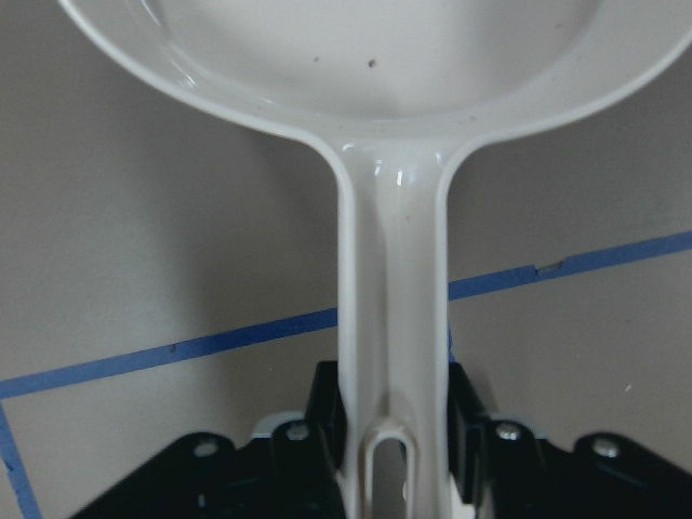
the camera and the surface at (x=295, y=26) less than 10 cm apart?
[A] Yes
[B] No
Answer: [B]
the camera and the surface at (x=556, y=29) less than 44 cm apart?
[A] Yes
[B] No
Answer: [A]
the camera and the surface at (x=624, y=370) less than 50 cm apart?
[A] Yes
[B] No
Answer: [A]
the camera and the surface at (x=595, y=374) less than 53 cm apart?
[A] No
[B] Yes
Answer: [B]
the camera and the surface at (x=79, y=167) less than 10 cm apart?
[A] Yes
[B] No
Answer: [B]
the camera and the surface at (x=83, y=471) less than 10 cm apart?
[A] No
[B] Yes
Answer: [A]
